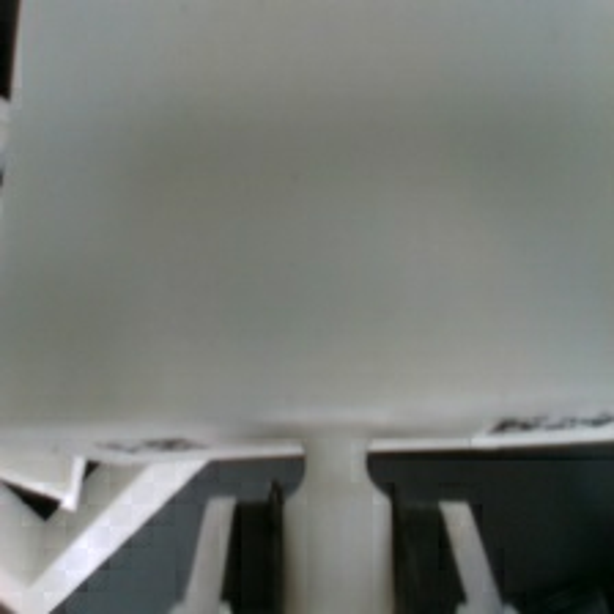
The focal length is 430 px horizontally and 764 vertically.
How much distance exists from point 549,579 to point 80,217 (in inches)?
19.22

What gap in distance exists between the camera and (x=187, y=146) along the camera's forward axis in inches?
2.54

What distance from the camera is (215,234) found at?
6.3cm

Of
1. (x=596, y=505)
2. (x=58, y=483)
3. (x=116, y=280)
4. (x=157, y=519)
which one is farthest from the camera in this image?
(x=596, y=505)

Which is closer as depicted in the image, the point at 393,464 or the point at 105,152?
the point at 105,152

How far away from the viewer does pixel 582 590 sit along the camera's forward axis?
451 millimetres

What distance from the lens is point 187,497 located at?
1.056 feet

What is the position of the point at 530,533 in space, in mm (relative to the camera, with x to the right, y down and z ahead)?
(201, 119, 399)

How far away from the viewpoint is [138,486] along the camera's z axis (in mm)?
267

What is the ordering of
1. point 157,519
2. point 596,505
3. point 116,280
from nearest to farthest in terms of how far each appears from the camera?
point 116,280 → point 157,519 → point 596,505

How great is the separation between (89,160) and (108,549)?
0.867 ft

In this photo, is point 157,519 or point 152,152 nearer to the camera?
point 152,152

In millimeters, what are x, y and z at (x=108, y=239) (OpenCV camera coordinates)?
(-29, -5, 63)

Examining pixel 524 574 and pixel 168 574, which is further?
pixel 524 574

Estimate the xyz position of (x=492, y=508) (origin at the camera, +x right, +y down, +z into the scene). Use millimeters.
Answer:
(157, 101, 378)

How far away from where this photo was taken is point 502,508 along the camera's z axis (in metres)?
0.380

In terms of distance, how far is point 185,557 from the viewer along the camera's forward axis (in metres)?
0.348

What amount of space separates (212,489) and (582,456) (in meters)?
0.306

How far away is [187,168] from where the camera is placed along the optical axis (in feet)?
0.210

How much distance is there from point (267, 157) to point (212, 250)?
1.1 centimetres

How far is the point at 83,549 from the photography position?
0.925ft

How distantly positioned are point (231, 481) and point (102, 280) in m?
0.270

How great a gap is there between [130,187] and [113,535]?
258 millimetres
